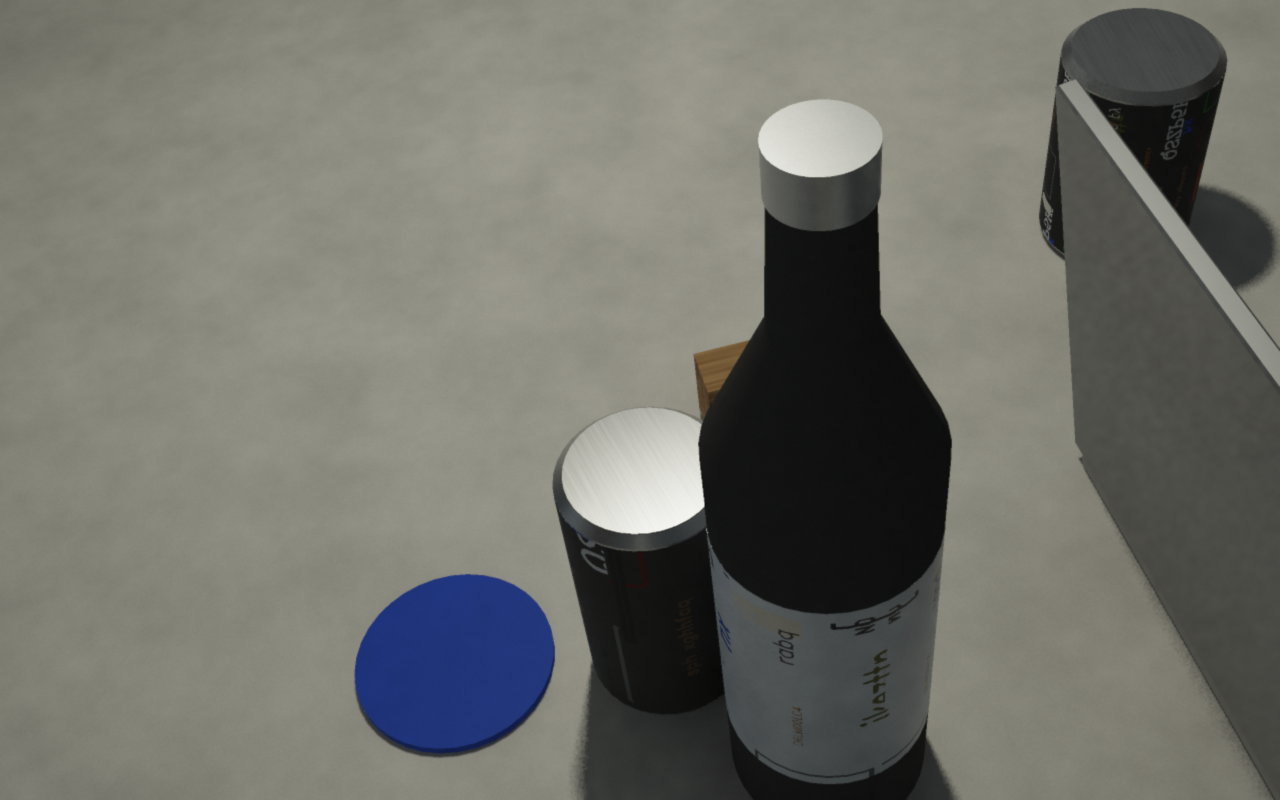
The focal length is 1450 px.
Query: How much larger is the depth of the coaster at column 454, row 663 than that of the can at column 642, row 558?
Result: 10.7 cm
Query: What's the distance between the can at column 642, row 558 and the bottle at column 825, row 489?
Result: 11.7 cm
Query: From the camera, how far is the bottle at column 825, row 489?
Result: 40.5 cm
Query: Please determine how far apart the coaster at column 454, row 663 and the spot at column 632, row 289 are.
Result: 23.6 cm
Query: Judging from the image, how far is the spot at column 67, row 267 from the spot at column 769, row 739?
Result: 51.8 cm
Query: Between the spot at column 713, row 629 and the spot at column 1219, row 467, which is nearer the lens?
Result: the spot at column 1219, row 467
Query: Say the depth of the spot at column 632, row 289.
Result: 76.0 cm
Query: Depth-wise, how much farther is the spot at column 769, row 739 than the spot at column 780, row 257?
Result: 14.2 cm
